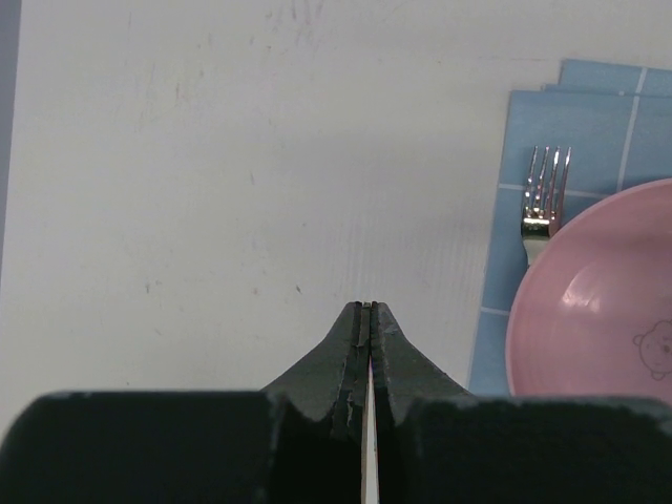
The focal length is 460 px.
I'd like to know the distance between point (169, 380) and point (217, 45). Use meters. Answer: around 0.268 m
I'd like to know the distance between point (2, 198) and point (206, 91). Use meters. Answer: around 0.240 m
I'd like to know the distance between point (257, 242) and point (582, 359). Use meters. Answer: around 0.238 m
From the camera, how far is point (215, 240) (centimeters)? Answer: around 36.5 cm
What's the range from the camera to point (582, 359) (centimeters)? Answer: around 26.6 cm
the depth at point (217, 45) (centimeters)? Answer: around 36.2 cm
